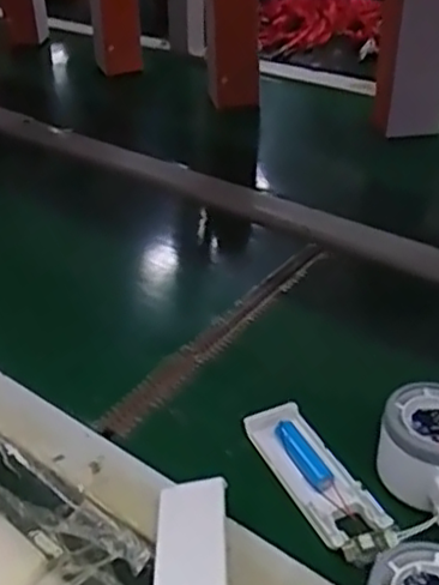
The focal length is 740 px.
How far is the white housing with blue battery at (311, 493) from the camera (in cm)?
45.3
